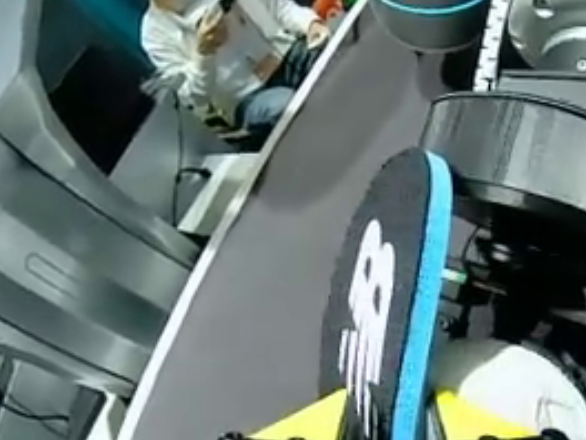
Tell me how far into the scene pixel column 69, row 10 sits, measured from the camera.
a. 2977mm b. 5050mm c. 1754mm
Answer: c
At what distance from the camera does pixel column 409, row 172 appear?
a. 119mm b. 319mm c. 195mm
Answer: a
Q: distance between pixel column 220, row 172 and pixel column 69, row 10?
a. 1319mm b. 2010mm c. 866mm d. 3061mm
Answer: a
